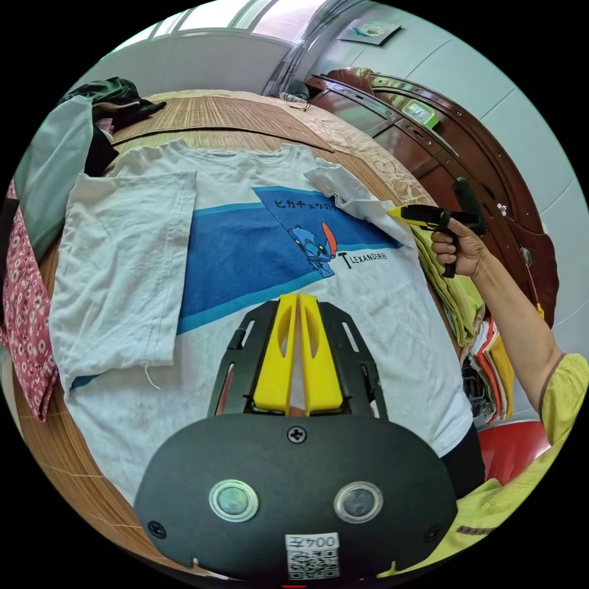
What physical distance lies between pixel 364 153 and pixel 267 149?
0.66 metres

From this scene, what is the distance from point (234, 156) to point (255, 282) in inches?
11.71

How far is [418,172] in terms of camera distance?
0.62m

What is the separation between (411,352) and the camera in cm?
26.3

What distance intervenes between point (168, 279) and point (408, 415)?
1.267 ft

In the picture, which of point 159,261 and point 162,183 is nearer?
point 159,261

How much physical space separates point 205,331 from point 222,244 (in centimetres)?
10.9

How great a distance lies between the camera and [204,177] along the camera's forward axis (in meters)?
0.23

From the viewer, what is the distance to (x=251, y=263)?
0.20m

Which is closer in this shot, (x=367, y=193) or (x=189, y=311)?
(x=189, y=311)

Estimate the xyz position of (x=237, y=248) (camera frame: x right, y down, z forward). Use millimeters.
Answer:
(-76, -65, 205)

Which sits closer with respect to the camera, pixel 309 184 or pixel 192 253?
pixel 192 253

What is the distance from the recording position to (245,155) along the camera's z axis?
27.6 centimetres

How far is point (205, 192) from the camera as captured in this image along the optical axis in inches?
8.51

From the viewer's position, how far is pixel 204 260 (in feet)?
0.59

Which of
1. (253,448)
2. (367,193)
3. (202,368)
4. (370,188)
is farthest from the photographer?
(370,188)

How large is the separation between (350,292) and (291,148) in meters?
0.41

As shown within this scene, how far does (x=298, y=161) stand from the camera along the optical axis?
35.6cm

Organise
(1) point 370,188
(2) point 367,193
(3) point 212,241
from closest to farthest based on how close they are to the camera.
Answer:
(3) point 212,241
(2) point 367,193
(1) point 370,188

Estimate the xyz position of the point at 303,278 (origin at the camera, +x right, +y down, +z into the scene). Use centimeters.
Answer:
(0.7, -2.9, 22.6)

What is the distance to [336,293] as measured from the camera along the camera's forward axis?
0.779 ft

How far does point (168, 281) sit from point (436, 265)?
595mm

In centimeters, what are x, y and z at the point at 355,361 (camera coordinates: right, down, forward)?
(2.7, 2.9, 7.7)
